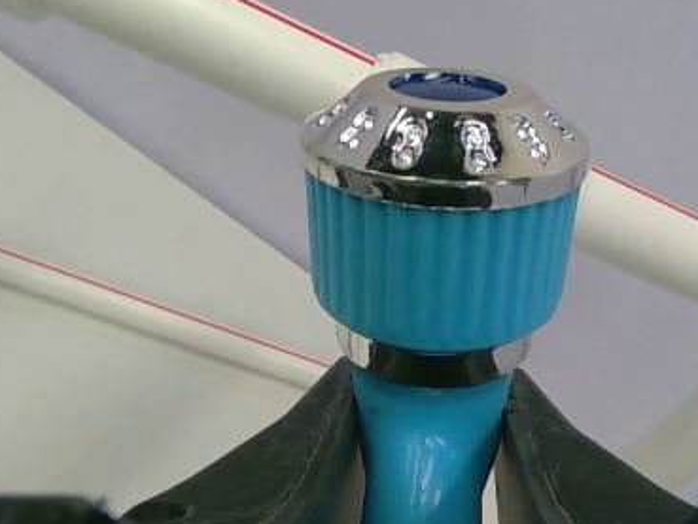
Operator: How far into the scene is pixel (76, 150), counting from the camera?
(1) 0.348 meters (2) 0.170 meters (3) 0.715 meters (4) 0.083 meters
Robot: 3
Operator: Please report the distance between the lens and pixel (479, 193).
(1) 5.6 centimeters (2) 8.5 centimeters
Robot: 2
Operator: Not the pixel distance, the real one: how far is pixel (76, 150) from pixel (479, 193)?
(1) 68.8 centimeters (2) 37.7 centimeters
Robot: 1
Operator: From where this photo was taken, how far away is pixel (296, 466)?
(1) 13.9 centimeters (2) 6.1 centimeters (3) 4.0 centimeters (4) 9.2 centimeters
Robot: 4
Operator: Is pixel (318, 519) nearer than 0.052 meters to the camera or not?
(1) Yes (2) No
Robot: 2
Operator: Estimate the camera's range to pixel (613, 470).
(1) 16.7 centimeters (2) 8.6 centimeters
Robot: 2
